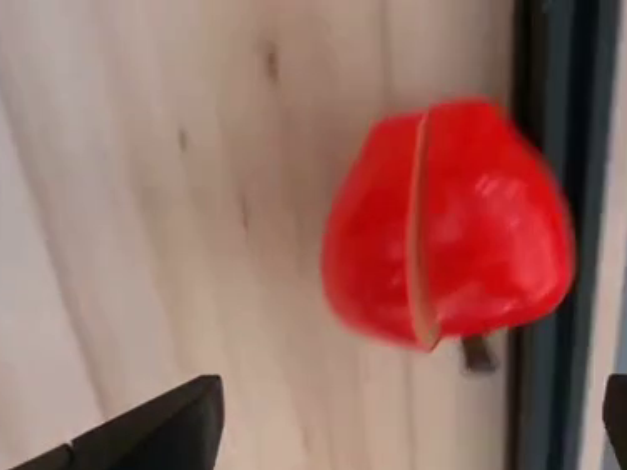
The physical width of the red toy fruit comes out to 56 mm.
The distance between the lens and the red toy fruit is 114 mm.
